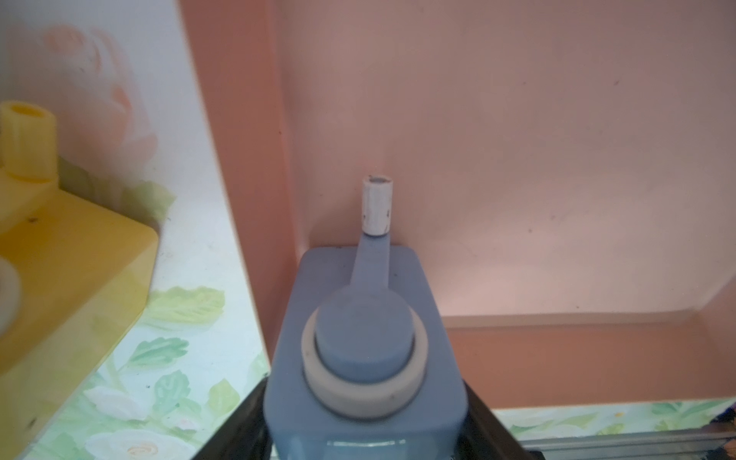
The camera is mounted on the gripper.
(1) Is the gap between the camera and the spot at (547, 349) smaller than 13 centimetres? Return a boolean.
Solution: False
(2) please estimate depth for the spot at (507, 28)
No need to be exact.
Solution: 8 centimetres
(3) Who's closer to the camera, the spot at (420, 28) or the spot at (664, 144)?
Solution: The spot at (420, 28)
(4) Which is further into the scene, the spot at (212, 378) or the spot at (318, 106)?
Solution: The spot at (212, 378)
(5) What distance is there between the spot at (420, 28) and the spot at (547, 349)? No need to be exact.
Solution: 18 centimetres
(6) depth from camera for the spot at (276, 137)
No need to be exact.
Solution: 9 centimetres
